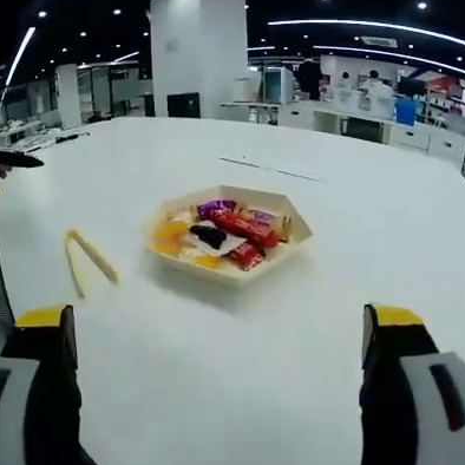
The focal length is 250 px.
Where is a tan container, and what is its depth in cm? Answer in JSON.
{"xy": [230, 275], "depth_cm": 22.7}
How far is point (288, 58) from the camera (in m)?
5.324
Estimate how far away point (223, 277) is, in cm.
23.4
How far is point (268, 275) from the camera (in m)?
0.268
